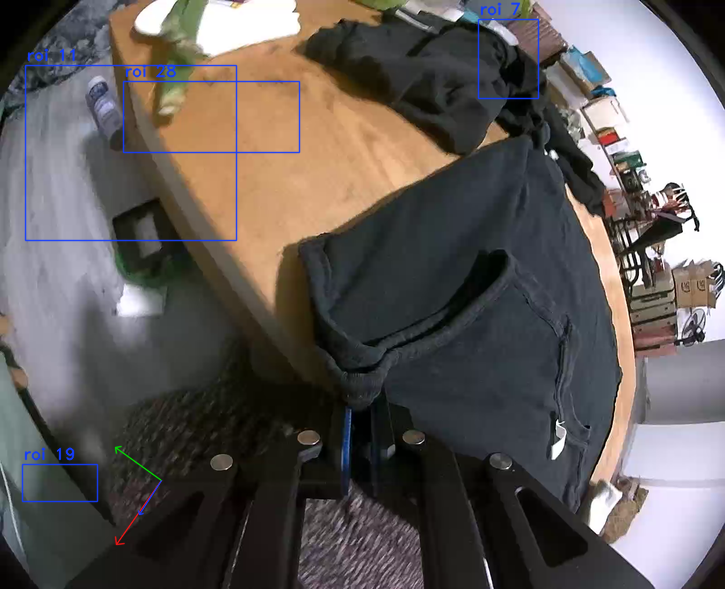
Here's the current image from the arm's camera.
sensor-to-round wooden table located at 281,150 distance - 120mm.
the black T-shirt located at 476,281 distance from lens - 145mm.
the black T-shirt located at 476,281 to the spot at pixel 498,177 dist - 99mm.
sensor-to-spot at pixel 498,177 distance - 177mm.
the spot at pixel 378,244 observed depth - 124mm.
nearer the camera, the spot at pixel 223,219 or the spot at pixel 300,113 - The spot at pixel 223,219.
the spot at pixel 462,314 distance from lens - 132mm.
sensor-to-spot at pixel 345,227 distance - 124mm.
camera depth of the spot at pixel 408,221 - 132mm.
